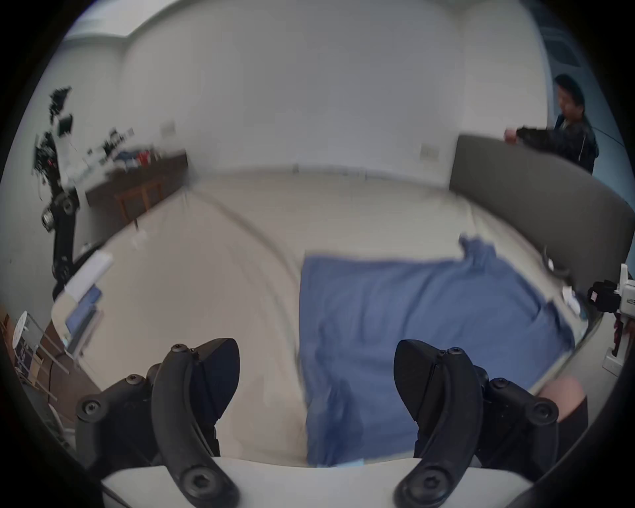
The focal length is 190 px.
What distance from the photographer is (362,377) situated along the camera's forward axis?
0.720ft

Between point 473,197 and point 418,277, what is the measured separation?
1189 millimetres

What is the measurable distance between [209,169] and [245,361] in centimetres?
158.8

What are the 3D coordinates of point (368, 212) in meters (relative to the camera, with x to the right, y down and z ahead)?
(0.189, -0.157, 0.671)

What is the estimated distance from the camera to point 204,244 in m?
0.46

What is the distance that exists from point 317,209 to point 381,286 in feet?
1.32

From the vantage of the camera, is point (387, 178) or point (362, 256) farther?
point (387, 178)

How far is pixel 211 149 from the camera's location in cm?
119.9

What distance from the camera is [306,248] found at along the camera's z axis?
0.46 meters

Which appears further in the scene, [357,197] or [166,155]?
[166,155]

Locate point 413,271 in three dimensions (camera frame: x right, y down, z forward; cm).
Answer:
(21.4, 3.7, 38.8)

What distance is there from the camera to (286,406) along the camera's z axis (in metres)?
0.18

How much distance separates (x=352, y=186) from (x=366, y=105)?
701 millimetres

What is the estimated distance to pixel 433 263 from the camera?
0.42m

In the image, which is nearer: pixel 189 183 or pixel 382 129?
pixel 382 129

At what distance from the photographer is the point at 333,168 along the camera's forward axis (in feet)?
4.30

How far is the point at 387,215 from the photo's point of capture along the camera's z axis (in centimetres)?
66.1

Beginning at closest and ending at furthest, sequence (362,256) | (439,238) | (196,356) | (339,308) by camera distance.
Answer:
(196,356) → (339,308) → (362,256) → (439,238)

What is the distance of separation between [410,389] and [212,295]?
355 mm

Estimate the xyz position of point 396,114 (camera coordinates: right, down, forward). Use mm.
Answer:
(565, -1014, 1039)

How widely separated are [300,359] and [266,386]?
0.203 feet

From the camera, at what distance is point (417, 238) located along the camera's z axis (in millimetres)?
532

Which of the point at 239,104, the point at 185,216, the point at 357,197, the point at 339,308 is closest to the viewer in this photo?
the point at 339,308
